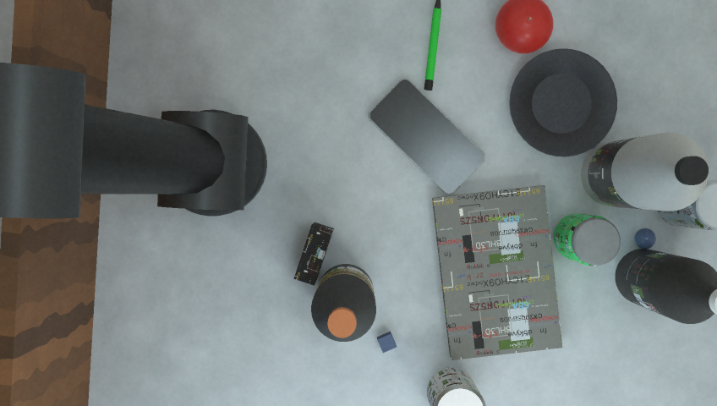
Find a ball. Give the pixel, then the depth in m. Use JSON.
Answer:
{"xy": [645, 238], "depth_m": 1.263}

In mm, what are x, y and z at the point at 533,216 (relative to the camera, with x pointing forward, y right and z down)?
(1265, 234, 19)

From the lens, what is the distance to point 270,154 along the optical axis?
1289mm

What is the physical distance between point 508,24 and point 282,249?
422 millimetres

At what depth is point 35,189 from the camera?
2.381 feet

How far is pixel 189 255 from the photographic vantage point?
1.292 m

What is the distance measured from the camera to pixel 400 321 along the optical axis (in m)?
1.293

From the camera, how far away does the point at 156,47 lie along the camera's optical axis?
1287mm

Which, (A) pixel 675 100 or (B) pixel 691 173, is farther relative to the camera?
(A) pixel 675 100

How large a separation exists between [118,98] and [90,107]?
0.442 metres

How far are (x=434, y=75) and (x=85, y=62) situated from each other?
1.490 ft

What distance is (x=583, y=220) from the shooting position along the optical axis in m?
1.188

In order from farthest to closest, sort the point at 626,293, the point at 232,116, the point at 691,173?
1. the point at 626,293
2. the point at 232,116
3. the point at 691,173

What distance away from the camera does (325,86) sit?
128.8 cm

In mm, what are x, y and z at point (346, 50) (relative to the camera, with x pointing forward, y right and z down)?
(1287, -17, -207)

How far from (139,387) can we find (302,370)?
0.730 ft

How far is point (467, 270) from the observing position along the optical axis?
4.155 feet

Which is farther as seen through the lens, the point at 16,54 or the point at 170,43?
the point at 170,43
